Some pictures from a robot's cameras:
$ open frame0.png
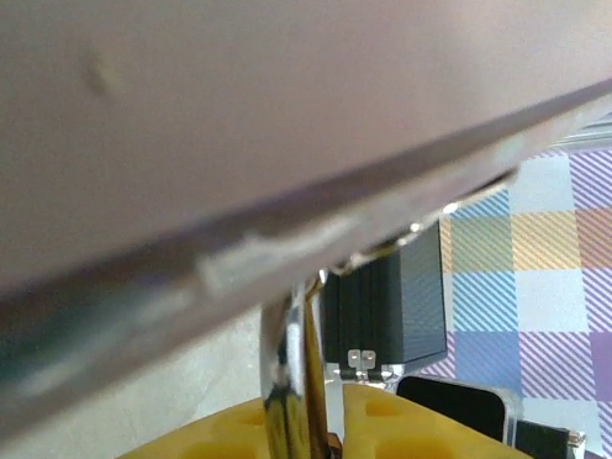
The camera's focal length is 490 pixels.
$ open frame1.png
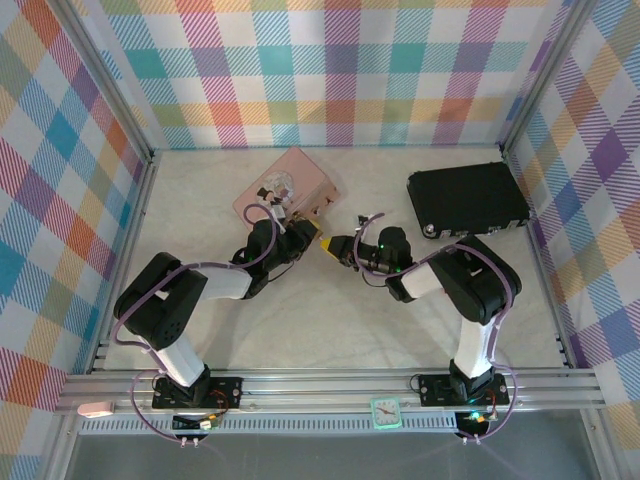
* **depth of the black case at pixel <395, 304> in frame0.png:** 386 millimetres
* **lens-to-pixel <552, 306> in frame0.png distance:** 666 millimetres
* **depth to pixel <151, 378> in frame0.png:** 216 millimetres
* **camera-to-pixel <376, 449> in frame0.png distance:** 68 millimetres
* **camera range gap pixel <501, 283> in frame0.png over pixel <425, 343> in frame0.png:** 216 millimetres
